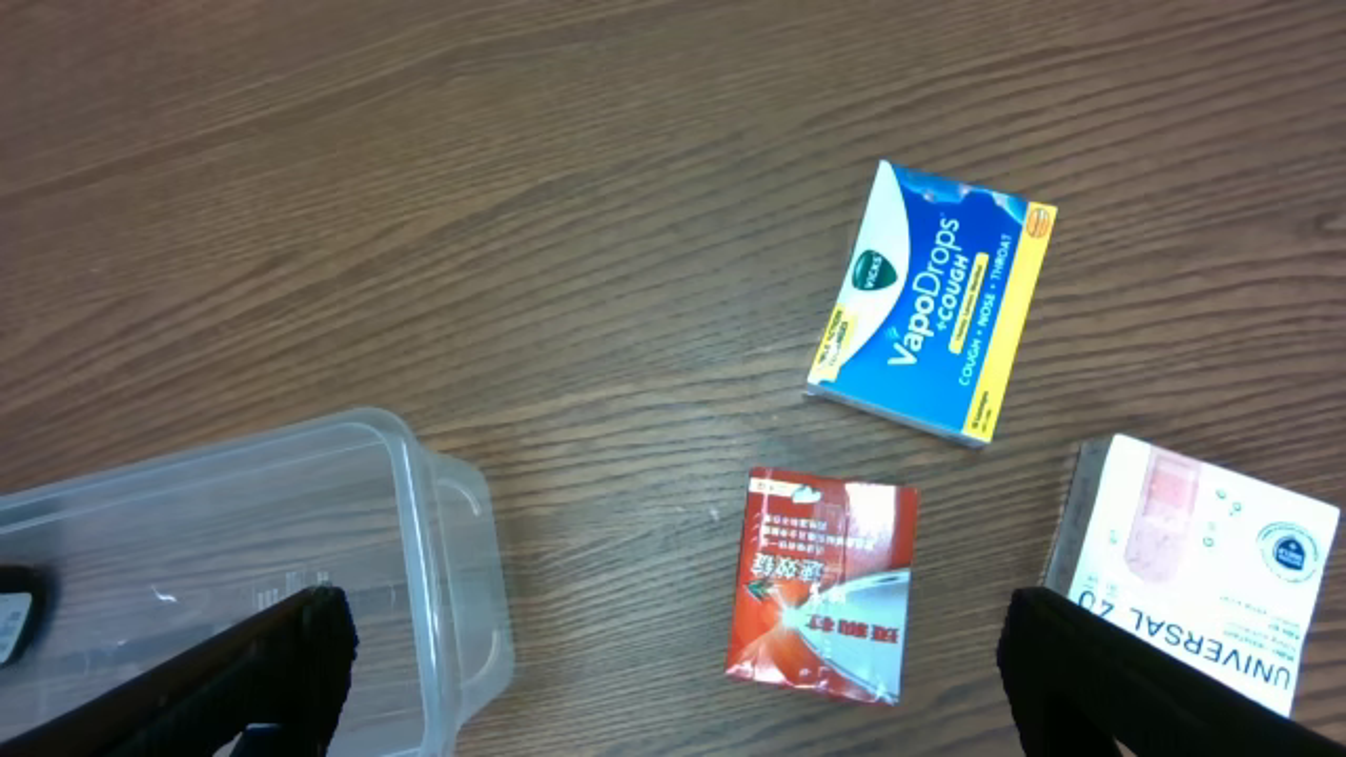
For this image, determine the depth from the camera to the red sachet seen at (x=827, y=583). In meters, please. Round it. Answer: The red sachet seen at (x=827, y=583) appears at a camera distance of 0.28 meters.
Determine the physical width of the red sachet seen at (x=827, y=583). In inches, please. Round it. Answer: From the image, the width of the red sachet seen at (x=827, y=583) is estimated at 3 inches.
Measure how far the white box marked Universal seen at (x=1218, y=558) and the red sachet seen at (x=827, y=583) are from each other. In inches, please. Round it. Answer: The actual distance between the white box marked Universal seen at (x=1218, y=558) and the red sachet seen at (x=827, y=583) is close to 6 inches.
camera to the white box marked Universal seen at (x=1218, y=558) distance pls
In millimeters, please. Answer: Relative to the camera, the white box marked Universal seen at (x=1218, y=558) sits at a depth of 254 millimeters.
